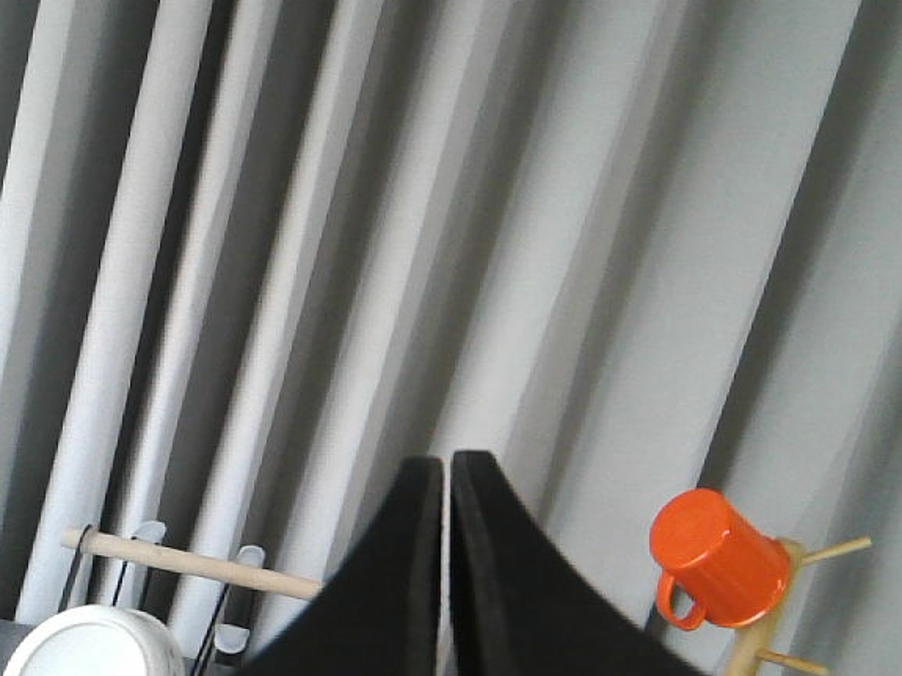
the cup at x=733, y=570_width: 8.7 centimeters
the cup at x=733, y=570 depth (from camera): 49.6 centimeters
